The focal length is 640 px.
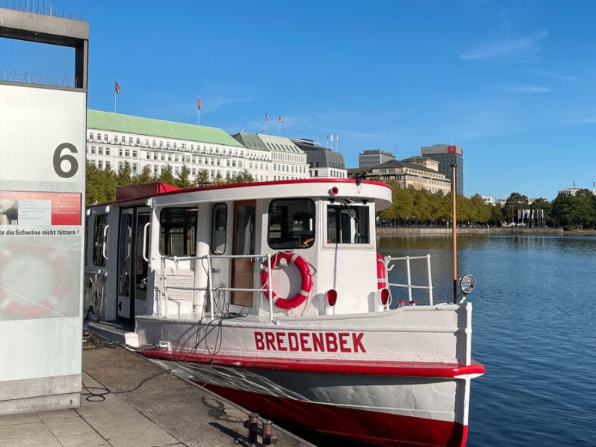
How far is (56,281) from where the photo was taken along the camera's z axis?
289 inches

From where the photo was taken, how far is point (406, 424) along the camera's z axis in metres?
8.88

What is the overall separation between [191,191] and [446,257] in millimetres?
53772

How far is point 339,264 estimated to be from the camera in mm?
10455

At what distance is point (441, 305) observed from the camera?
27.8ft

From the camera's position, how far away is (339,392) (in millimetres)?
9179

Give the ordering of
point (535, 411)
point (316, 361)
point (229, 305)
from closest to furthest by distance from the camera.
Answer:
point (316, 361), point (229, 305), point (535, 411)

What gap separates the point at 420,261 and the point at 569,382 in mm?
42371

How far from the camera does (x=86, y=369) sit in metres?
9.73

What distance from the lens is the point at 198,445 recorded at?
6538mm

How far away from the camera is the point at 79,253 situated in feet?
24.5

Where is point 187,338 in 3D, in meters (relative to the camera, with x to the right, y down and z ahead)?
(-1.90, 1.98, 10.84)

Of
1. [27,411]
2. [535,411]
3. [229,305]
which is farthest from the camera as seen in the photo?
[535,411]

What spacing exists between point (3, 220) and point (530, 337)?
18752 mm

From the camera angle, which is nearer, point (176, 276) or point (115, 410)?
point (115, 410)

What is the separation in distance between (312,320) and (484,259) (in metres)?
56.2

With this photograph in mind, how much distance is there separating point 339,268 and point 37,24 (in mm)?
5770

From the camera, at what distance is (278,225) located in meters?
10.5

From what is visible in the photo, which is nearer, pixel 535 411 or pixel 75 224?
pixel 75 224

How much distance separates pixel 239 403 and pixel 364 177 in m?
4.31

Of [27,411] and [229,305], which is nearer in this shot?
[27,411]

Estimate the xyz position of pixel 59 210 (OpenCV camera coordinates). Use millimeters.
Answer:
(-2798, -148, 7338)

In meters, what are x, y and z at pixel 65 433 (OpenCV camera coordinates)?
(-2.50, 2.26, 6.75)
